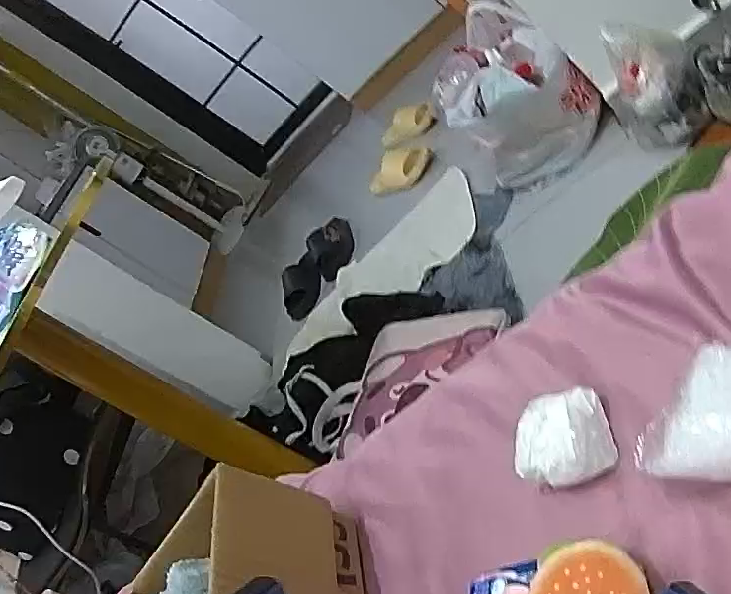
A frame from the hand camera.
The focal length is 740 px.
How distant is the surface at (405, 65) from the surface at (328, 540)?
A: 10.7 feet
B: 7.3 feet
B
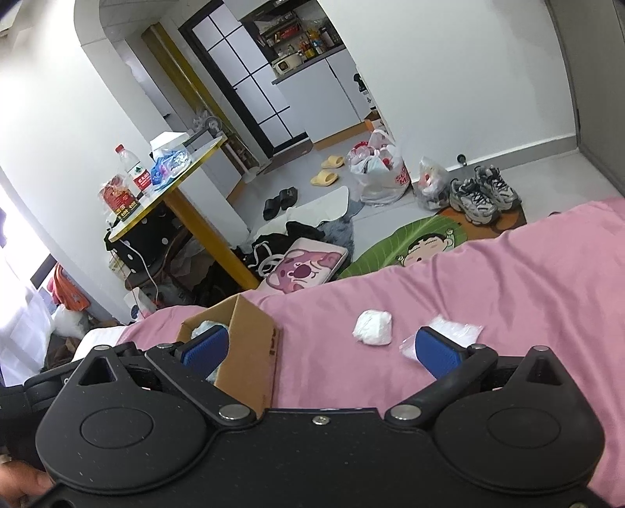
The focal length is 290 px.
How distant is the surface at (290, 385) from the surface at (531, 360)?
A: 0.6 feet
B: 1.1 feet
B
